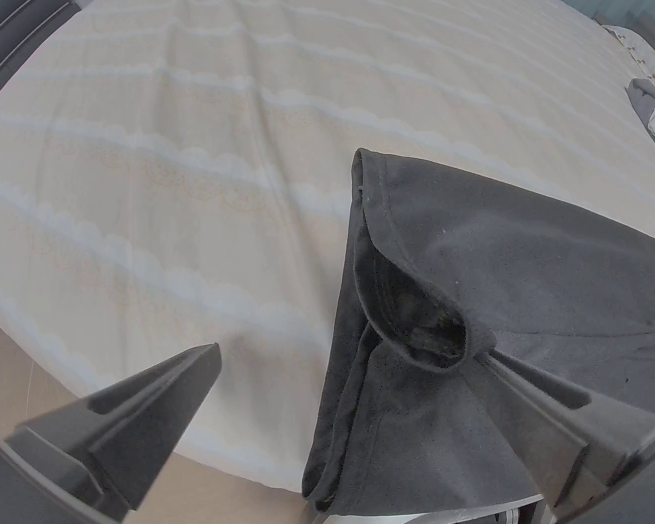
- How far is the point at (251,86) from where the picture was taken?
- Measured from the camera, the point at (251,86) is 16.6 cm away.
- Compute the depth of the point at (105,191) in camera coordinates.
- In this image, the depth of the point at (105,191) is roughly 13.6 cm.
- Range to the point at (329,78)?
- The z-distance from the camera to the point at (329,78) is 17.6 cm.
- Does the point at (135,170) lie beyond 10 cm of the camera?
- yep
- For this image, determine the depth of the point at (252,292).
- Looking through the camera, the point at (252,292) is about 13.2 cm away.
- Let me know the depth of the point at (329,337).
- Relative to the camera, the point at (329,337) sits at a depth of 13.0 cm.
